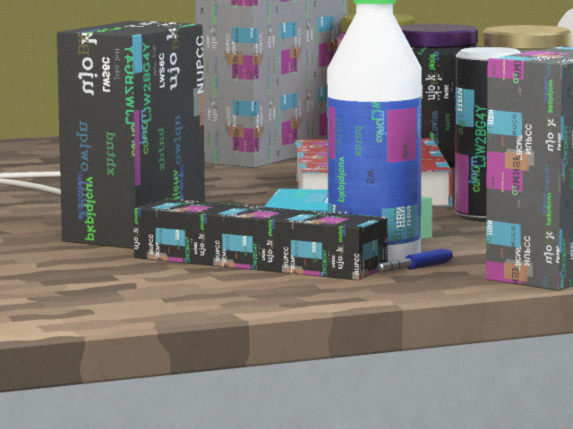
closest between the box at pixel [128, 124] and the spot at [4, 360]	The spot at [4, 360]
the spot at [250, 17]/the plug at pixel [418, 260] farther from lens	The spot at [250, 17]
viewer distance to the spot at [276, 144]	2.11 metres
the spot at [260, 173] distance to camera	2.05 metres
